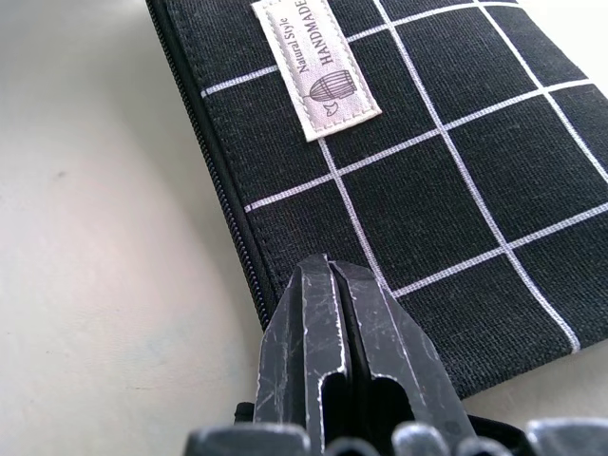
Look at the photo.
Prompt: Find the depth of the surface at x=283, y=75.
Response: 12.3 centimeters.

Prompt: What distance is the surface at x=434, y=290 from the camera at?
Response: 10.5 centimeters.

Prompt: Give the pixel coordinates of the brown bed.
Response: I don't see any brown bed in this image.

